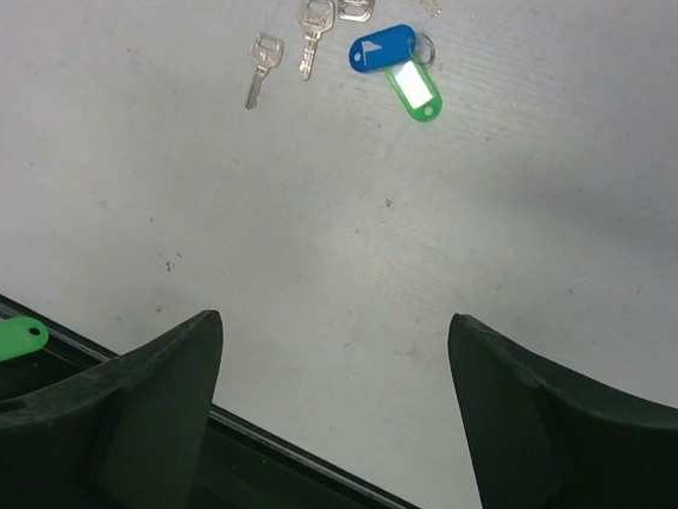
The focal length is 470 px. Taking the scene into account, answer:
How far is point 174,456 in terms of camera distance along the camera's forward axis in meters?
0.105

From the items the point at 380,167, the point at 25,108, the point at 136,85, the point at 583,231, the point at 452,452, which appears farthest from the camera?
the point at 25,108

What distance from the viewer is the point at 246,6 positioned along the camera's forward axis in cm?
33.1

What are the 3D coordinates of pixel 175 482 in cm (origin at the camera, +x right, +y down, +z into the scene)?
(-3.8, 5.2, 10.6)

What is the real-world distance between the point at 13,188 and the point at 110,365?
44.4 cm

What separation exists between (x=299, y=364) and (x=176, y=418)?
0.275 metres

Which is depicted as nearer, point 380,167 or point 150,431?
point 150,431

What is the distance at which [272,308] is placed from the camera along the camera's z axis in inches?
14.72

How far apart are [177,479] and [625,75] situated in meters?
0.297

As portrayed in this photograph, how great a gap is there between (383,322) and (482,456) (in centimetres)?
22.9

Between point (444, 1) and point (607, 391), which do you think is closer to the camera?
point (607, 391)

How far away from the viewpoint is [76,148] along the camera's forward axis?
408 millimetres

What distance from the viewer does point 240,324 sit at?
388 millimetres

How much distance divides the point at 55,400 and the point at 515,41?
0.294 metres

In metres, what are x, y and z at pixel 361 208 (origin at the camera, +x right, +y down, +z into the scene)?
(0.016, -0.032, 0.332)

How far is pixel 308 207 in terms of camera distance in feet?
1.135

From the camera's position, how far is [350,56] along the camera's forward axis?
0.312 metres

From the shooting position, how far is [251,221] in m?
0.364

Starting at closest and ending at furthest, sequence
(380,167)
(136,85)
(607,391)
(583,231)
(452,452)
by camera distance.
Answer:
(607,391) → (583,231) → (380,167) → (452,452) → (136,85)

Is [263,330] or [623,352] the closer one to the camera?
[623,352]

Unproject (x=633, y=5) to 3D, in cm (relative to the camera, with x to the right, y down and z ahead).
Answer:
(16.2, -13.7, 25.5)

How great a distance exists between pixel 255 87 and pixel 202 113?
49 mm

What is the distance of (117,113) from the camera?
38.7 cm
